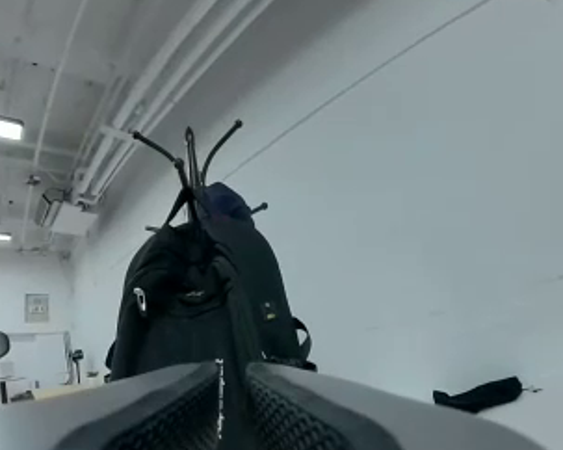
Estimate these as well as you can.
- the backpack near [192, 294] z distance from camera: 437 mm.
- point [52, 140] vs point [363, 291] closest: Point [363, 291].
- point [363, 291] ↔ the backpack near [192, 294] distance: 878 mm.
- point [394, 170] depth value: 1128 mm.
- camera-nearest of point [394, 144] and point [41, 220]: Point [394, 144].
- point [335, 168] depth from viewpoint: 1308 mm.
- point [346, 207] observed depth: 1250 mm.
